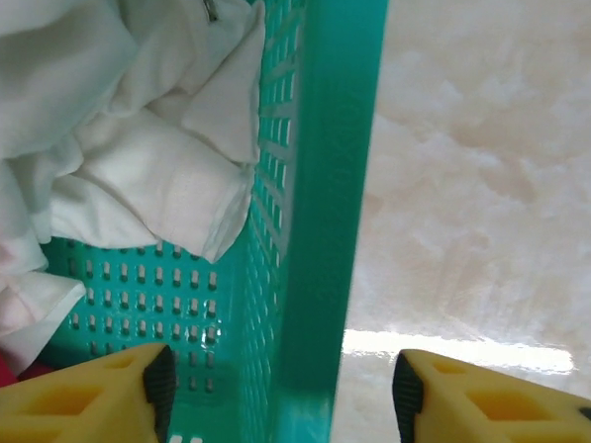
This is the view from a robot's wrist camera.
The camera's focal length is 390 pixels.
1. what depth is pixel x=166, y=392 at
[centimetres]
9.0 cm
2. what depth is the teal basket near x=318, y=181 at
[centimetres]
7.5 cm
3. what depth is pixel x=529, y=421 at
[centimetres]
6.3 cm
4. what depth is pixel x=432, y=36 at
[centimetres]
16.6 cm
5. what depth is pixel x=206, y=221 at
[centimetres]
15.3 cm
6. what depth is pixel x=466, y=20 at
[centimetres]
16.4 cm
